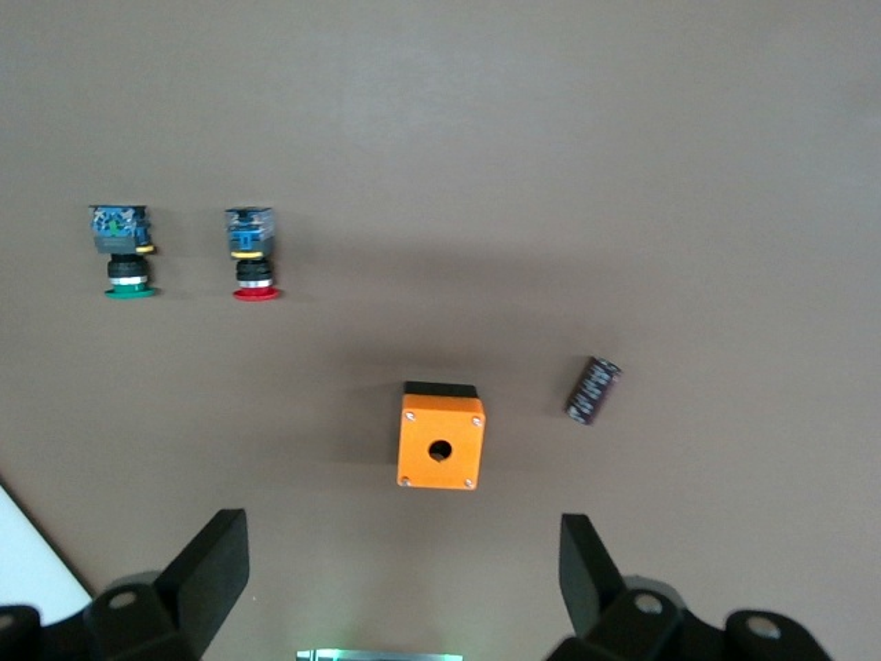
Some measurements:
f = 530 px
Question: Width of the orange box please.
Answer: 7.2 centimetres.

